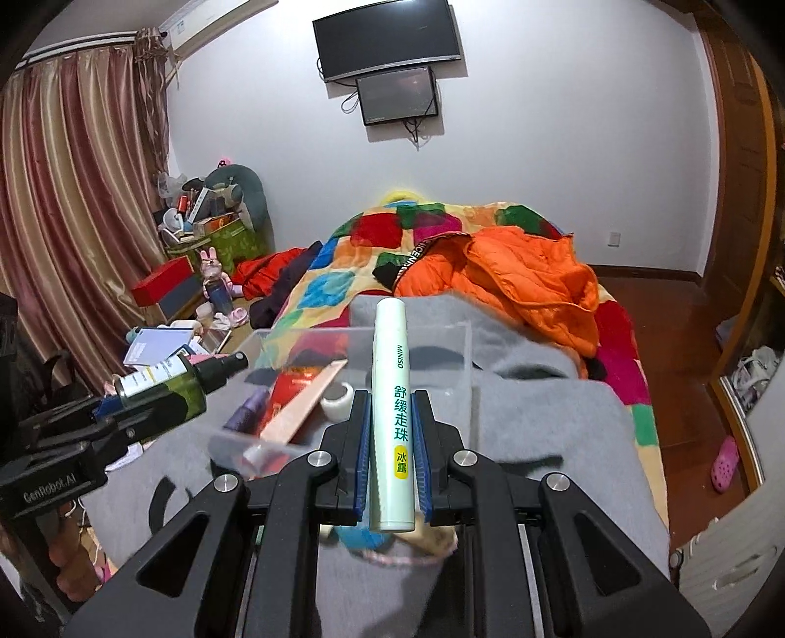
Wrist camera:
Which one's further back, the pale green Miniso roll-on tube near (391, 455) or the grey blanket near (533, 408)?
the grey blanket
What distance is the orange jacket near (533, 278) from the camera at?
around 18 inches
